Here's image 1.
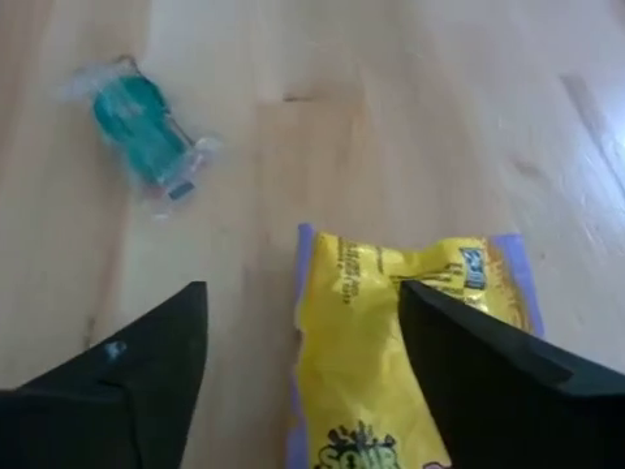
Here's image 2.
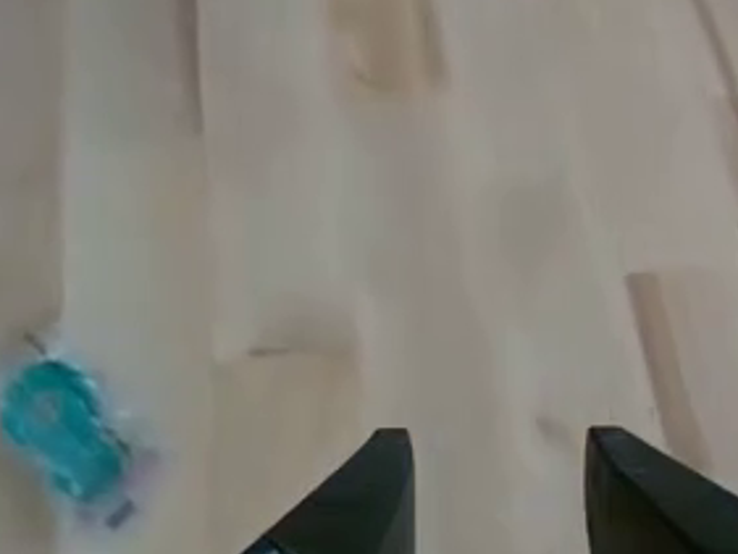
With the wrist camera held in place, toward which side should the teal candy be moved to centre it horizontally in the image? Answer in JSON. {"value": "right"}
